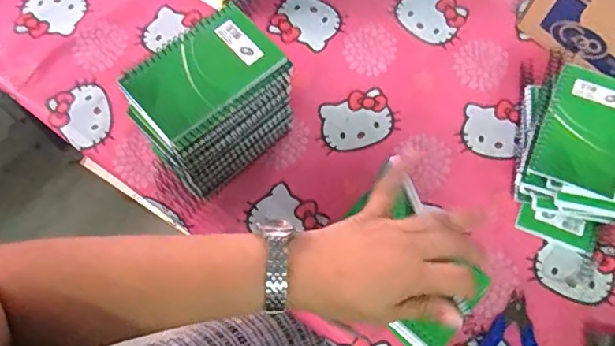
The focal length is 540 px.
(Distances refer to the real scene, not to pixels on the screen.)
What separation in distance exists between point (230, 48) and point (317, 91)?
0.498ft

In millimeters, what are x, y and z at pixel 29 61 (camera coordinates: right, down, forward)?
(-330, -131, 638)

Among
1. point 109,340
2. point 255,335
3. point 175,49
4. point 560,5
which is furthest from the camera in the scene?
point 560,5

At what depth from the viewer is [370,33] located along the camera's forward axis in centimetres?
66.5

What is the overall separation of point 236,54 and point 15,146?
39.21 inches

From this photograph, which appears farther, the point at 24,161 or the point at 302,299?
the point at 24,161

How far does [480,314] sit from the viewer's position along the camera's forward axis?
54.2 cm

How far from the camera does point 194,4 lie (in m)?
0.680

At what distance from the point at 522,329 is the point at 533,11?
35.1 centimetres

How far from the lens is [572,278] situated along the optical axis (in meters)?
0.555

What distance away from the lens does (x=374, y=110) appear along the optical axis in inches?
24.71

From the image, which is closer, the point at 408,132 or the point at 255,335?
the point at 255,335

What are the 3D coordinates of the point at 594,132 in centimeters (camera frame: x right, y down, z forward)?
(28.2, -3.8, 55.0)

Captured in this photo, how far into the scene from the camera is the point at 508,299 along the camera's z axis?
546mm

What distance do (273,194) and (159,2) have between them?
0.950ft

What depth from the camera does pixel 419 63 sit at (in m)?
0.651

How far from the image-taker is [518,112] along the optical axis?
0.630 m

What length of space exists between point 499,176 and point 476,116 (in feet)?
0.246

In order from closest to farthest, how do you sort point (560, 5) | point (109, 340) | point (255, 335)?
point (109, 340)
point (255, 335)
point (560, 5)

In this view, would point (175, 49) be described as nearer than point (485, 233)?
Yes

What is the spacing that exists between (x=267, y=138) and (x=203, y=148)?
10.1 centimetres

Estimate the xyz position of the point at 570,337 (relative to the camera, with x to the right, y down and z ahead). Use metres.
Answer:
(0.258, 0.162, 0.533)

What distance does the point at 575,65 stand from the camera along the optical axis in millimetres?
578
